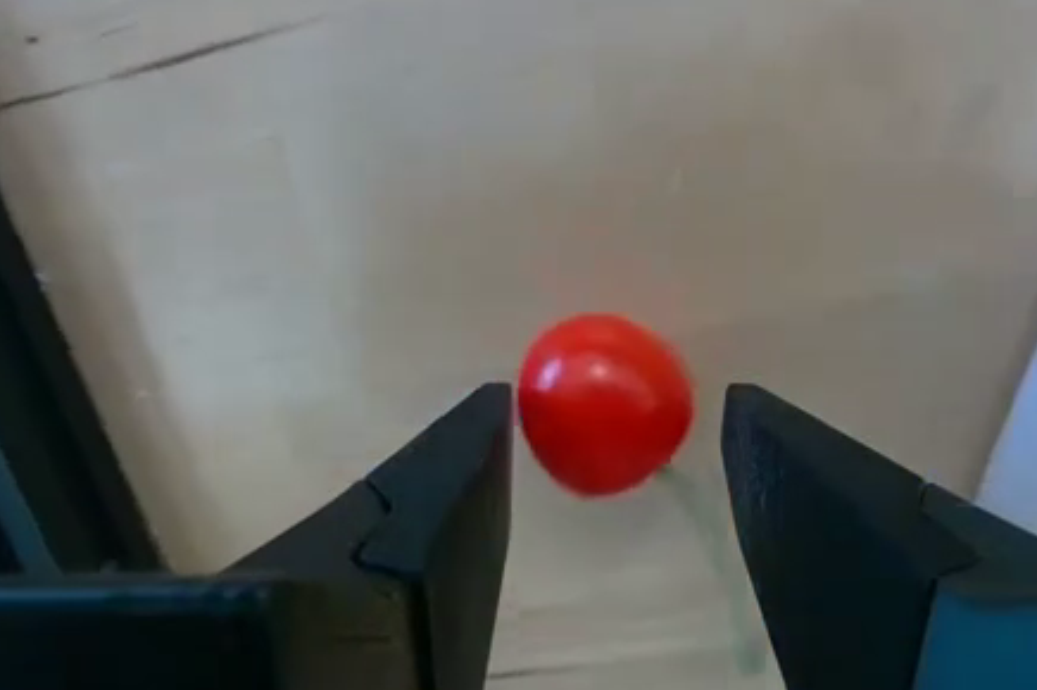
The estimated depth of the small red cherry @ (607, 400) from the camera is 10.9 centimeters.
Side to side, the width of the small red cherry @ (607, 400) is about 2.6 centimeters.
